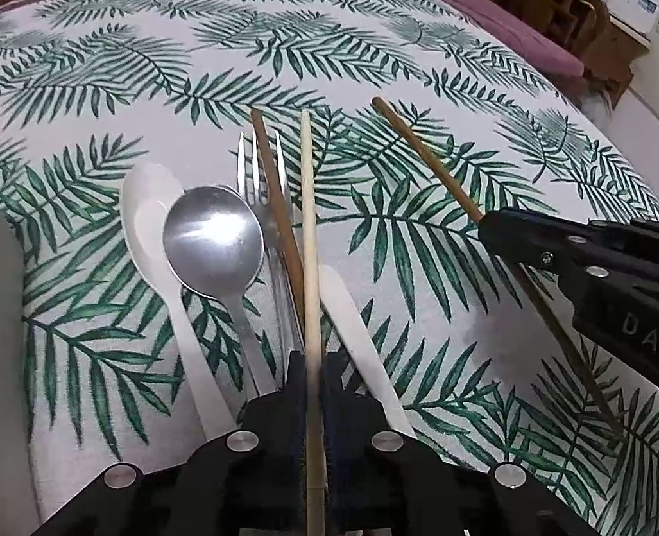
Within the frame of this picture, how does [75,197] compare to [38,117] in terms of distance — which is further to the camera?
[38,117]

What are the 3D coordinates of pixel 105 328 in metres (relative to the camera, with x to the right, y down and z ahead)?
(-0.091, 0.025, 0.141)

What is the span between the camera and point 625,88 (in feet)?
4.027

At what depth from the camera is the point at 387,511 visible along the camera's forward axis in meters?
0.066

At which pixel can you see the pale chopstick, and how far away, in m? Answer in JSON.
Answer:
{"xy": [308, 240], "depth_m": 0.159}

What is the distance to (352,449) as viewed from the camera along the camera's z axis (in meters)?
0.080

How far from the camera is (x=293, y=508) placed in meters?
0.066

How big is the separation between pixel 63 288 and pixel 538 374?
225mm

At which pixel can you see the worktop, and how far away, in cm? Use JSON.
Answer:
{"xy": [443, 42], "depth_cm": 39.7}

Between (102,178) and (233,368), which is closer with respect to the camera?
(233,368)

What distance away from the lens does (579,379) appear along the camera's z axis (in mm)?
171

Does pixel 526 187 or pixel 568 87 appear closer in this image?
pixel 526 187

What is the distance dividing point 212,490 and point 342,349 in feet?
0.318

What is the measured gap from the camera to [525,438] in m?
0.149

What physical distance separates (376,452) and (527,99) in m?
0.407

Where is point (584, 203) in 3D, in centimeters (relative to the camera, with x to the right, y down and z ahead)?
(20.3, -5.0, 26.3)

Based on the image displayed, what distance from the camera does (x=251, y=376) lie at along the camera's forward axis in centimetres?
14.4

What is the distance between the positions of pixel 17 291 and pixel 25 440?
64 millimetres

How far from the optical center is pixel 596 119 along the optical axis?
132.1 cm
